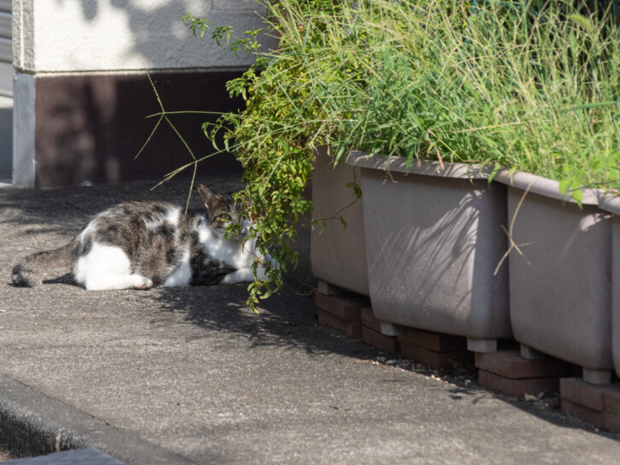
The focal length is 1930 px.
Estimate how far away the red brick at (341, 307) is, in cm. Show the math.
Opposite edges: (314, 295), (367, 305)
Physical size ≈ 23.8 cm
Size in the image = √((367 - 314)² + (305 - 295)²) = 54 px
Depth = focal length · physical size / size in the image = 1930 · 23.8 / 54 = 850.6 cm
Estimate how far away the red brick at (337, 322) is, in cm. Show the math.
Opposite edges: (317, 318), (361, 331)
Physical size ≈ 20.3 cm
Size in the image = √((361 - 317)² + (331 - 318)²) = 46 px
Depth = focal length · physical size / size in the image = 1930 · 20.3 / 46 = 851.7 cm
